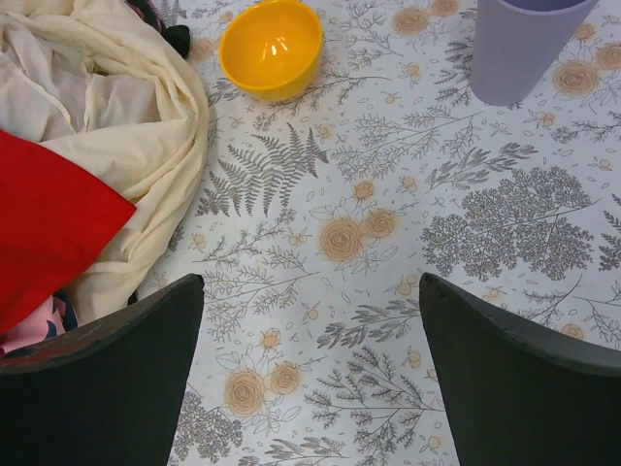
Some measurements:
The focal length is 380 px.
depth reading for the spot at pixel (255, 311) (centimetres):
37.5
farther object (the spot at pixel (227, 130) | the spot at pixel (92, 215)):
spot at pixel (227, 130)
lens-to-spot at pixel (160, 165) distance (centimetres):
35.9
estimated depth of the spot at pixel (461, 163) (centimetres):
37.2
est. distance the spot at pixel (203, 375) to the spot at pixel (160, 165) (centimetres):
20.6
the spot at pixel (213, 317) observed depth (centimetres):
38.3
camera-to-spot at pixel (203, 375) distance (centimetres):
36.9
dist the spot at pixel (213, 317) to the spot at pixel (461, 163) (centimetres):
29.0
